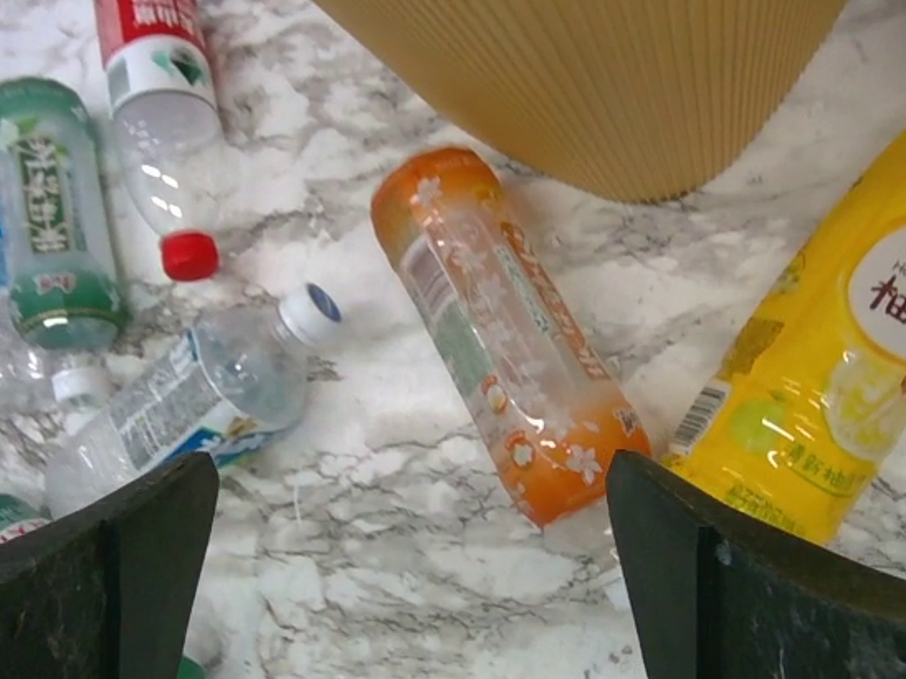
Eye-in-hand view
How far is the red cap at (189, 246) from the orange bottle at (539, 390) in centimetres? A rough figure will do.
23

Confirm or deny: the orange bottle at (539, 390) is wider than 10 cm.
no

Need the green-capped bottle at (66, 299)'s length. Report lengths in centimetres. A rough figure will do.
18

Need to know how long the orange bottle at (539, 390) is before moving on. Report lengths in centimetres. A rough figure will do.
17

